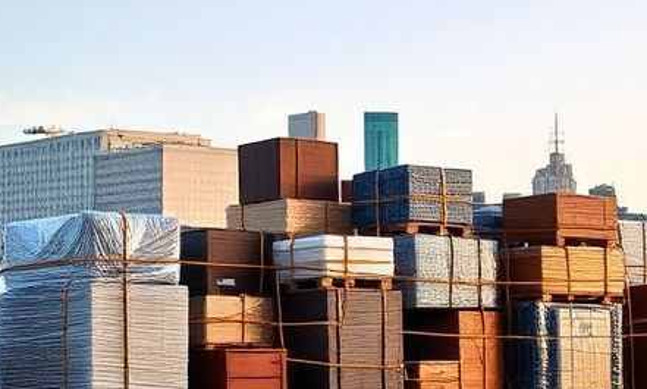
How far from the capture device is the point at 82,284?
14.2m

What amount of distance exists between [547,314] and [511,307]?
46cm

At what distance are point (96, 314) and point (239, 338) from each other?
78.1 inches

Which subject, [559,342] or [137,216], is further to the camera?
[559,342]

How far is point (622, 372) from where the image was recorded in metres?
19.0

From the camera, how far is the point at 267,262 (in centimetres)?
1638

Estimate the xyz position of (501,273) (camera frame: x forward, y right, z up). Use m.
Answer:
(18.19, 2.18, -0.98)

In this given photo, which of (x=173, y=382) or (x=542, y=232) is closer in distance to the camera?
(x=173, y=382)

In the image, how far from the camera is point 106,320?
46.3 feet

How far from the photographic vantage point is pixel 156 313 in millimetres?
14484

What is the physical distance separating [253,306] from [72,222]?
2295 millimetres

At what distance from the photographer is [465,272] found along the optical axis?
17446mm

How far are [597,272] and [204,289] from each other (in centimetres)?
556

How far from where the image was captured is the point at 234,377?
14948mm

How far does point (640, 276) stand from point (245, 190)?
580 cm

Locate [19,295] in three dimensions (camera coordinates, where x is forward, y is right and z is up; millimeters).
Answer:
(14815, -3094, -1029)

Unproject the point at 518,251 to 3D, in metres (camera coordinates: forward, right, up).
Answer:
(18.16, 2.39, -0.71)

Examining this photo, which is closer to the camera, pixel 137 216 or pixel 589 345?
pixel 137 216

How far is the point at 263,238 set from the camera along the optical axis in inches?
646

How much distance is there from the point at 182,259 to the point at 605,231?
5.94 m

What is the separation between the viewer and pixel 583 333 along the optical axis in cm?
1812
